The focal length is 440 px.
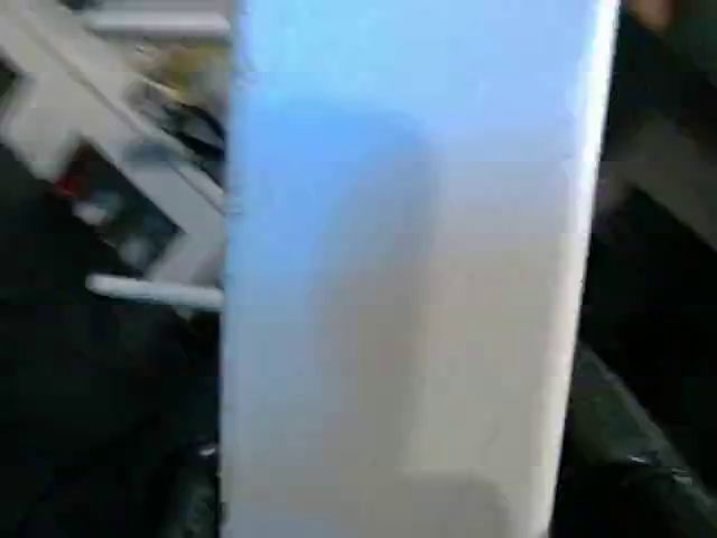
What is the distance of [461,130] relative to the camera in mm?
52

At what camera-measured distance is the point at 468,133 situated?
2.05 inches

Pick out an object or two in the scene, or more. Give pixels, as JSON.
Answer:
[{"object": "table", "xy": [403, 281]}]
